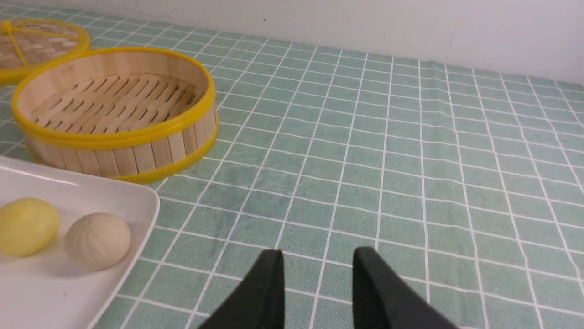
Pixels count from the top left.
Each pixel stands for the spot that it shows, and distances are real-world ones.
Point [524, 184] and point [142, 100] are 0.495 m apart.
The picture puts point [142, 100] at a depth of 0.548 m.
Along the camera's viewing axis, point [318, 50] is 0.782 m out.
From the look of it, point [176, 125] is 0.445 m from the camera.
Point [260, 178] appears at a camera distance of 0.484 m.
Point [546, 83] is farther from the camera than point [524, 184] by 0.223 m.
